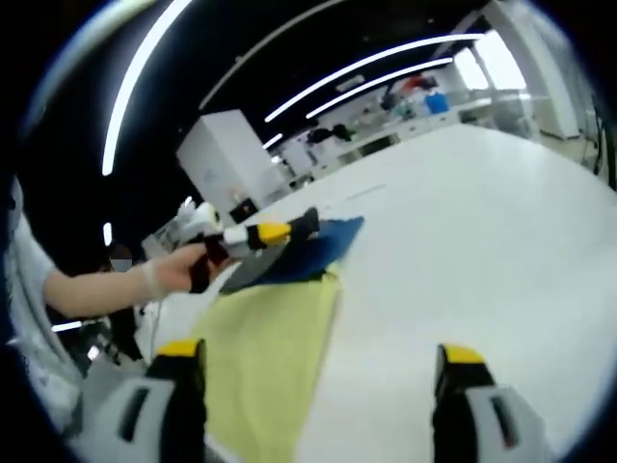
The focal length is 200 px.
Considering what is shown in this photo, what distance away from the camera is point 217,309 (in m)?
0.40

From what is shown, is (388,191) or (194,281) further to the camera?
(388,191)

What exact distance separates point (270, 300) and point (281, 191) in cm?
310.4

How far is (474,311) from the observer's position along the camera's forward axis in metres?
0.12

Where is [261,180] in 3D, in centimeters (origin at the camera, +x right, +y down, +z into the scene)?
(-90.4, -111.4, 307.5)

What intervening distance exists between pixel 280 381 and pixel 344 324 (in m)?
0.09

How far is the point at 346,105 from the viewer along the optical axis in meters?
5.26

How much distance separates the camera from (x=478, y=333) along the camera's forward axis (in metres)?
0.10

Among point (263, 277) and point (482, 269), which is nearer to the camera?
point (482, 269)

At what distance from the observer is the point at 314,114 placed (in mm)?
5424

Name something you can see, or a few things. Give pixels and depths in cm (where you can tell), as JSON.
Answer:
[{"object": "white table", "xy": [501, 241]}, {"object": "garment", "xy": [275, 338], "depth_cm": 22.6}]

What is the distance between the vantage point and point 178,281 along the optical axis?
25.6 cm

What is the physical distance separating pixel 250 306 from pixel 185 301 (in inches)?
19.19

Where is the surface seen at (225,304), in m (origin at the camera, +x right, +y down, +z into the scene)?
(-0.197, 0.118, 0.390)

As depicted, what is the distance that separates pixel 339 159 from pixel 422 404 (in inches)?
103.58

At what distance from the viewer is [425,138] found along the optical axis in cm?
71.8

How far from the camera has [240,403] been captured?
0.16 meters

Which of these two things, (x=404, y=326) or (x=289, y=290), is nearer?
(x=404, y=326)
